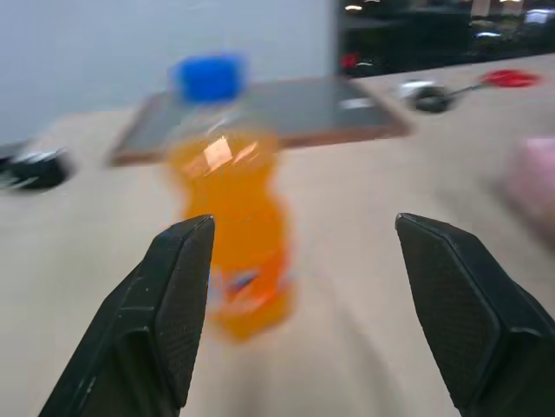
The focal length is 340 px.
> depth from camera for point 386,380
Its depth is about 6.7 inches.
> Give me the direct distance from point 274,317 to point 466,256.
They're about 5.7 inches apart.
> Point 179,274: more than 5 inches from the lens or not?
nope
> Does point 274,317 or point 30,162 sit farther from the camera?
Point 30,162, I'd say.
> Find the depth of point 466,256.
Roughly 2.7 inches from the viewpoint.
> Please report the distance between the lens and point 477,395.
It's about 2.5 inches away.
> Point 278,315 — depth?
About 7.9 inches.
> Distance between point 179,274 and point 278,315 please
My estimate is 5.6 inches.
